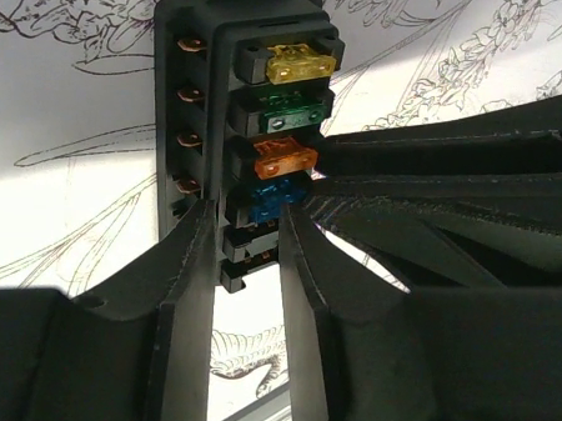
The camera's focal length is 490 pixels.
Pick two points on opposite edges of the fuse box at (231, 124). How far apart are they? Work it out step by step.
Physical size: about 4.8 cm
Edge pixels: (157, 124), (321, 124)
Apparent size = 321 - 157 = 164 px
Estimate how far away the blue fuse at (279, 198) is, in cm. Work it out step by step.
Physical size: about 1.7 cm
Edge pixels: (251, 205), (306, 192)
Apparent size = sqrt((306 - 251)^2 + (205 - 192)^2) = 57 px
Distance from the camera = focal length * physical size / apparent size = 490 * 1.7 / 57 = 14.6 cm
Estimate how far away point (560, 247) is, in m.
0.125
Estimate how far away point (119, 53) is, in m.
0.134
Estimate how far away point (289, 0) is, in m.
0.137
